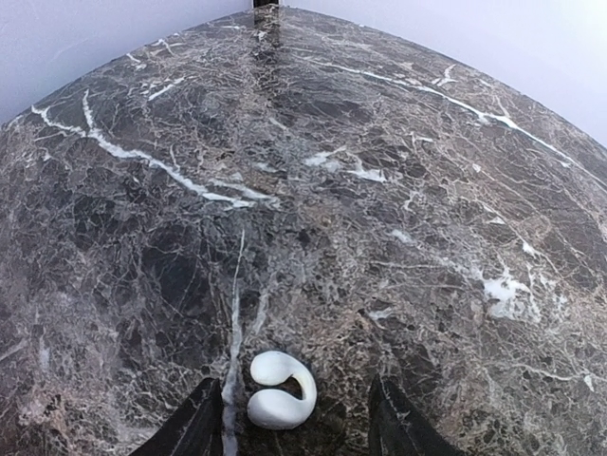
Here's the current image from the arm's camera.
Looking through the camera, the spot at x=476, y=352 is about 10.9 centimeters away.
In camera coordinates, the white earbud seen at x=278, y=394 has a depth of 9.4 centimeters.
Between the spot at x=149, y=85 and the spot at x=90, y=396, the one closer to the camera is the spot at x=90, y=396.
The depth at the spot at x=500, y=408 is 9.4 centimeters.
The distance from the camera to the spot at x=351, y=378 is 10.6 centimeters.
Out of the spot at x=340, y=363 and the spot at x=378, y=261, closest to the camera is the spot at x=340, y=363.
